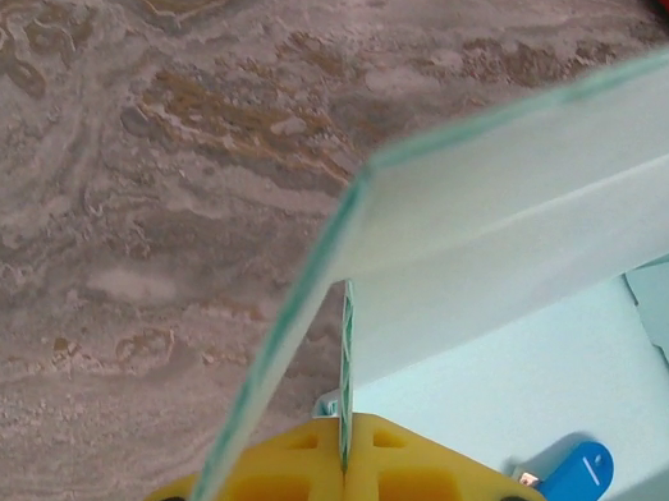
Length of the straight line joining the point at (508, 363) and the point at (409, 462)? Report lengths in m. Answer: 0.151 m
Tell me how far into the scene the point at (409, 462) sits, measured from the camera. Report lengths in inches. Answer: 2.8 in
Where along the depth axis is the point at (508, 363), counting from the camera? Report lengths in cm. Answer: 20.8 cm
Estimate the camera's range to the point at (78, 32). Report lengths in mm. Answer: 221 mm
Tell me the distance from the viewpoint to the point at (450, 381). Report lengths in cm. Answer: 20.3 cm
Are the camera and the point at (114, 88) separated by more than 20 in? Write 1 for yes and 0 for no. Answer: 0
